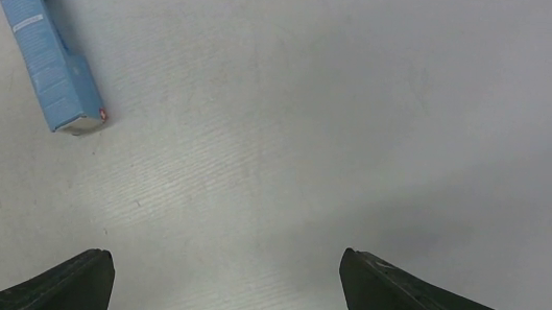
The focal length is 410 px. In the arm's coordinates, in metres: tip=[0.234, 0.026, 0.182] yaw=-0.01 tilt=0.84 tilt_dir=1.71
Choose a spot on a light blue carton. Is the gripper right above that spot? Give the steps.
Light blue carton: pixel (70, 101)
Where the gripper would land: (260, 215)
Gap right in the image ~ -0.144 m
Gap up in the image ~ 0.087 m
Image right, in the arm's axes = (cos(yaw), sin(yaw)) = (cos(-0.01), sin(-0.01)) = (1.000, -0.010)
Image up, in the arm's axes = (-sin(yaw), cos(yaw)) = (0.010, 1.000)
Move = gap right * image right + gap up * image up = -0.144 * (1.000, -0.010) + 0.087 * (0.010, 1.000) = (-0.143, 0.088) m
Target = tip + move = (0.234, 0.026) + (-0.143, 0.088) = (0.091, 0.114) m
Distance to move = sqrt((-0.143)**2 + 0.088**2) = 0.168 m
Lined up (within 0.02 m)? 0.168 >= 0.02, so no
